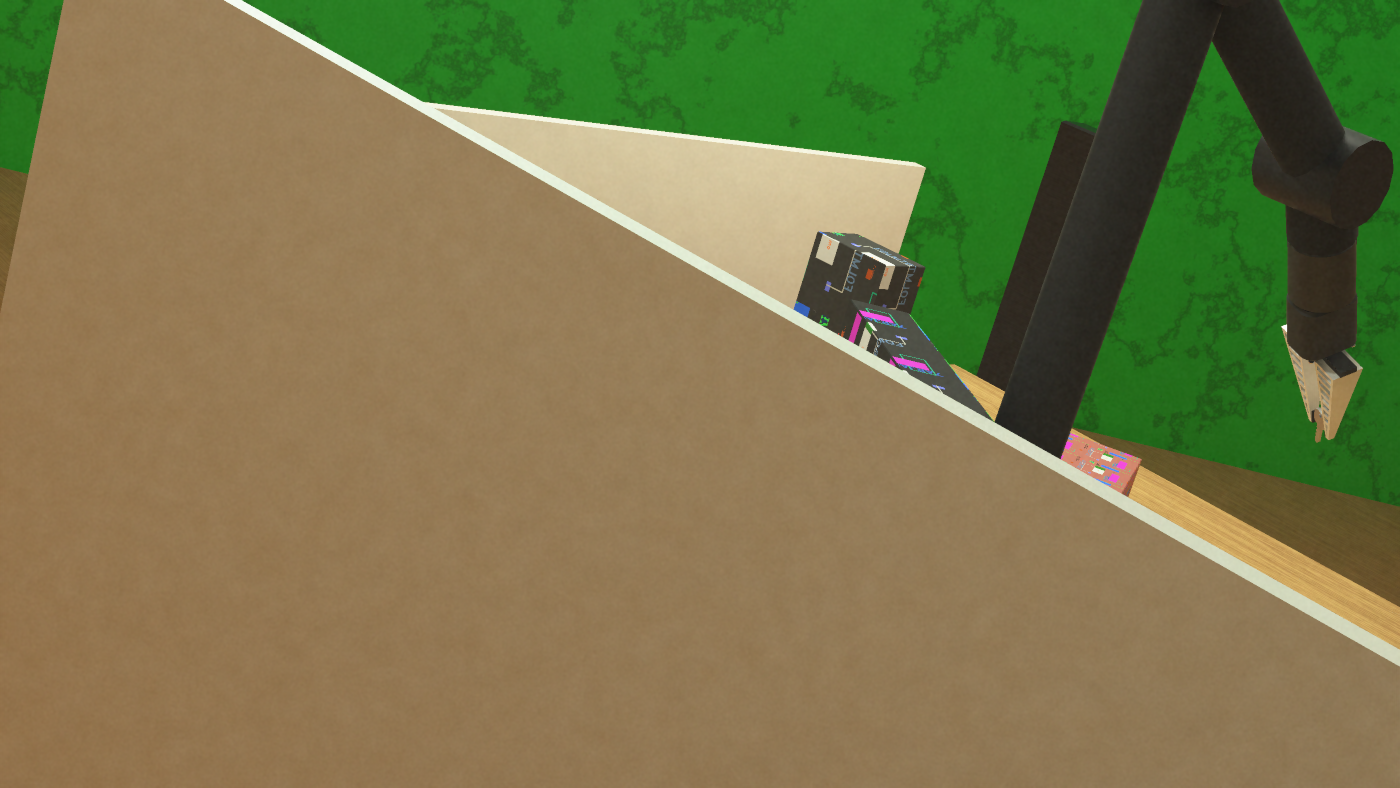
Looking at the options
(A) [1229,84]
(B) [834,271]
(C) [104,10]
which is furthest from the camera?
(A) [1229,84]

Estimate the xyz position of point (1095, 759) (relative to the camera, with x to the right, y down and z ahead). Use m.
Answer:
(0.187, 0.173, 1.071)

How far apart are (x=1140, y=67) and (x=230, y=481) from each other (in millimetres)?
759

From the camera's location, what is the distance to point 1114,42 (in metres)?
5.127

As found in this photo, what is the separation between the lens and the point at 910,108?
5122 mm

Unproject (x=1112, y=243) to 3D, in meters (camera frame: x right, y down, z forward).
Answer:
(0.325, -0.119, 1.785)

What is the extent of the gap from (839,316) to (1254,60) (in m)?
0.660

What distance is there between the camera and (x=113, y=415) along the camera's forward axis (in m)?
1.764

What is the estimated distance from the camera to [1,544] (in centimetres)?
190.1

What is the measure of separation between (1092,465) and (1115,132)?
57.5 cm

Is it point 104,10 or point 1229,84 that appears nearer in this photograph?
point 104,10

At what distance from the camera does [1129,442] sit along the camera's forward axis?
543.5 cm

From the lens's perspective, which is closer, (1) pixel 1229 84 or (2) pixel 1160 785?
(2) pixel 1160 785

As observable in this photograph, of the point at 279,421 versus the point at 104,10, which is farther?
the point at 104,10

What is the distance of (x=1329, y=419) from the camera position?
6.796 feet

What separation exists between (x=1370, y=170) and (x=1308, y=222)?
0.069 meters

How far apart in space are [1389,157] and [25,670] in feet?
3.967

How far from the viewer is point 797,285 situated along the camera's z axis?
2729 mm

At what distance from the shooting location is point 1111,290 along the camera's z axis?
1801 mm

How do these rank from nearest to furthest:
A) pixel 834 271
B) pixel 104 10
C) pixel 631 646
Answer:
pixel 631 646
pixel 104 10
pixel 834 271

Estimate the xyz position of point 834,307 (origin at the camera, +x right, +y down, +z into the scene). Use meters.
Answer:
(0.140, -0.090, 2.360)

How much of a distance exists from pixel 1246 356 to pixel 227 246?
13.489ft

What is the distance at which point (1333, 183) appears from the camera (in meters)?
1.860
